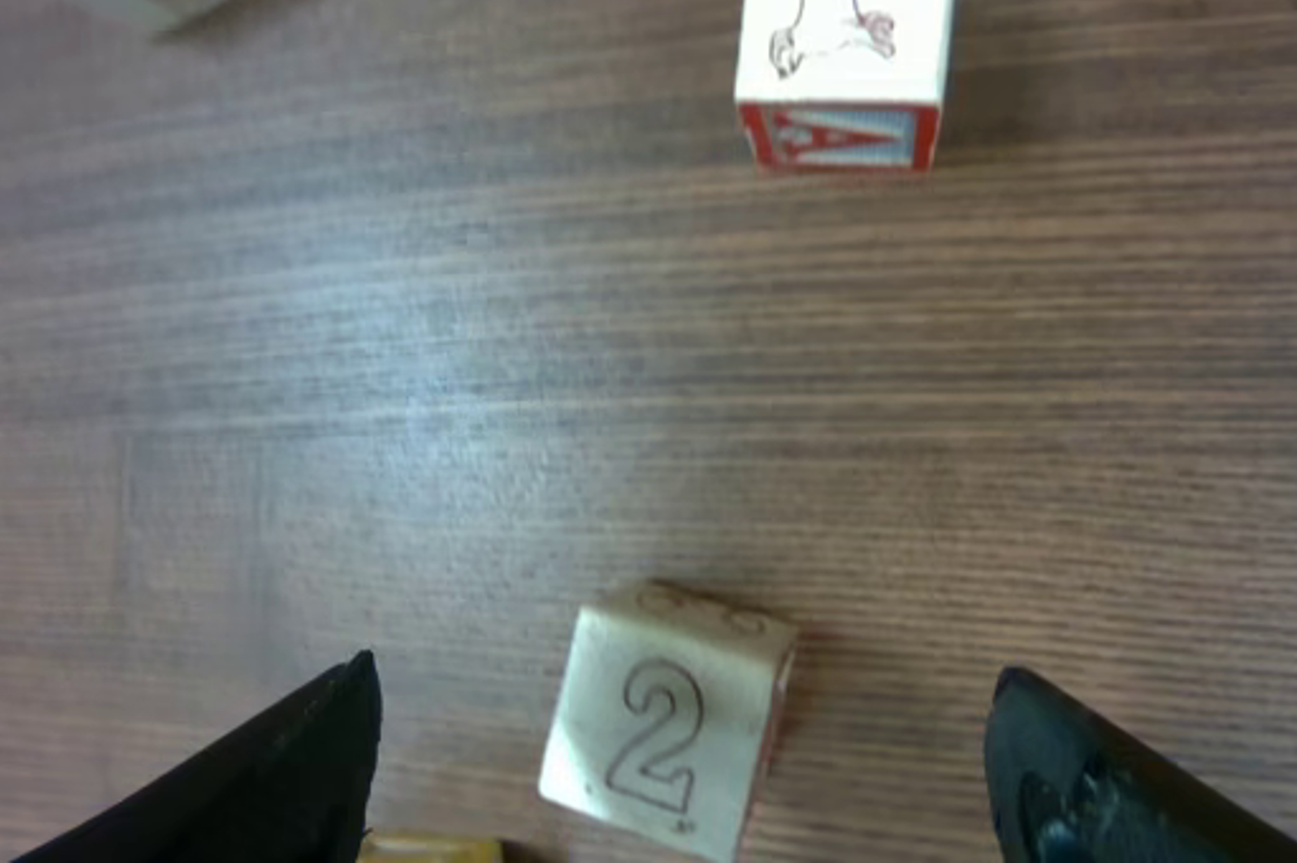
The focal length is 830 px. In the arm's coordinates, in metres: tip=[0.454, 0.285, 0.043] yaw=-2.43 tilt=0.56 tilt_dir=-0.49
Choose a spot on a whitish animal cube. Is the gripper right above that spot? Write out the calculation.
Whitish animal cube: at (851, 8)
Where the gripper would land: (715, 665)
Offset right in the picture: about 0.020 m
Offset up in the picture: about 0.092 m
Picture right, in the arm's axes = (cos(yaw), sin(yaw)) = (cos(-2.43), sin(-2.43)) = (-0.757, -0.653)
Picture up, in the arm's axes = (-sin(yaw), cos(yaw)) = (0.653, -0.757)
Move = offset right * picture right + offset up * picture up = 0.020 * (-0.757, -0.653) + 0.092 * (0.653, -0.757) = (0.045, -0.083) m
New position = tip + move = (0.454, 0.285) + (0.045, -0.083) = (0.499, 0.202) m
Length of the move = sqrt(0.045^2 + (-0.083)^2) = 0.094 m
Lined up (within 0.02 m)? 0.094 >= 0.02, so no
